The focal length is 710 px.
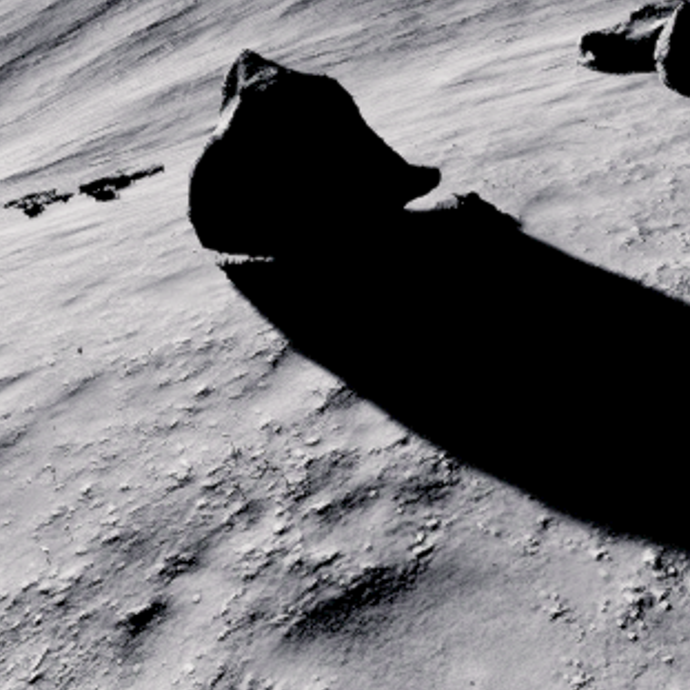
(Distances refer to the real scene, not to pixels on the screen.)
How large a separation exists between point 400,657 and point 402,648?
0.05 meters

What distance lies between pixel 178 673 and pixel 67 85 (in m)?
52.4

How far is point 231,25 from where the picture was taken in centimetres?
4268

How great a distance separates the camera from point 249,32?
38968mm

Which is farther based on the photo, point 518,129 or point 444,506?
point 518,129

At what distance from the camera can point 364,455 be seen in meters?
5.54

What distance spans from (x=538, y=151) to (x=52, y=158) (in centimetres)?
2074

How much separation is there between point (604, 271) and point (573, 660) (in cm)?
393

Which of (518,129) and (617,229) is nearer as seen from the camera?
(617,229)

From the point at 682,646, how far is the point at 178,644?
2.75 m

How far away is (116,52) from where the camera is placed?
50.8 m

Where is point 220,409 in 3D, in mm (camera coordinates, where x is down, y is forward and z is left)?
(522, 6432, 1114)

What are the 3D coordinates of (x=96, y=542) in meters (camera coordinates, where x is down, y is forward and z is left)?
(1.38, 5.42, 1.82)

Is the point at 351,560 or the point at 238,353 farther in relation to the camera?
the point at 238,353

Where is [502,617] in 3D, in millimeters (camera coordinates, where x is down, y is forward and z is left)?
(1437, 4292, -844)

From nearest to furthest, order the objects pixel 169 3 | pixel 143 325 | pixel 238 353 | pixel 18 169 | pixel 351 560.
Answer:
pixel 351 560, pixel 238 353, pixel 143 325, pixel 18 169, pixel 169 3

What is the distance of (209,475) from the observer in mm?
5739

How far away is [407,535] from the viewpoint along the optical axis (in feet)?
15.9

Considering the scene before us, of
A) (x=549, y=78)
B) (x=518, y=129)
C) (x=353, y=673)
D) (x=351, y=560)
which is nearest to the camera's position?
(x=353, y=673)

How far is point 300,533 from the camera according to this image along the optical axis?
5060 millimetres

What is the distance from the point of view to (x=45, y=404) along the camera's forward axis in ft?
23.5

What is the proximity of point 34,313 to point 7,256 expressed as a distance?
13.0 ft

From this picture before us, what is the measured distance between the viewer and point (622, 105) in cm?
1264
